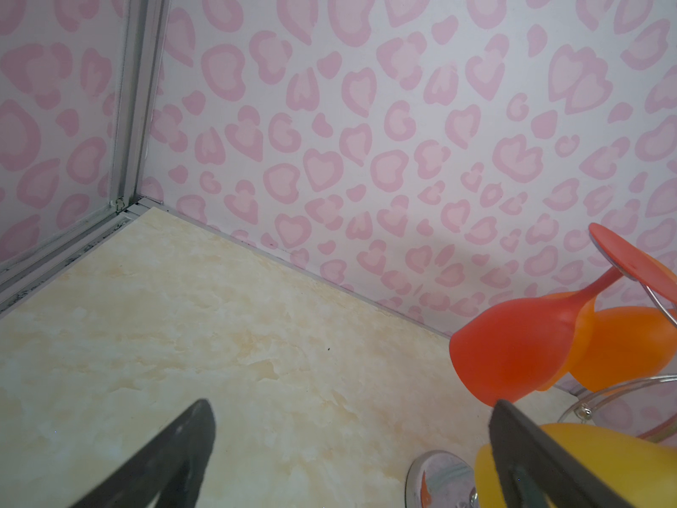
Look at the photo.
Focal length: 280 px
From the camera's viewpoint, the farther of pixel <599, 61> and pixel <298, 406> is pixel <599, 61>.
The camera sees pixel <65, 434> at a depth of 25 cm.
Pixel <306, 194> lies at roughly 54 cm from the camera.
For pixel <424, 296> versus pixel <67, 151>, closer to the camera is pixel <67, 151>.
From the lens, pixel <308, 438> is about 35 cm away.
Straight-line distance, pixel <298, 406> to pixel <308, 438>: 4 cm.
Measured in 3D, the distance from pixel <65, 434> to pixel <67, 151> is 33 cm.
